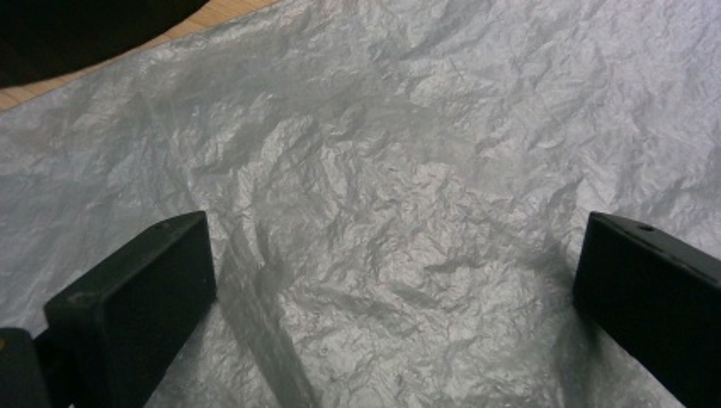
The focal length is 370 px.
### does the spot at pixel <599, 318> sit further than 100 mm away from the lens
no

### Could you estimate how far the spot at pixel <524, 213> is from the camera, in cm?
About 10.5 cm.

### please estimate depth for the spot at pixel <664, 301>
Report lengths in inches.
2.5 in, roughly.

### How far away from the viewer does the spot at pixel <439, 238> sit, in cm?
It's roughly 10.2 cm from the lens.

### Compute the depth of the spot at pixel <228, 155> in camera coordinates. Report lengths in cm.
11.3 cm or so.

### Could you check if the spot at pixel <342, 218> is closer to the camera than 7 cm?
no

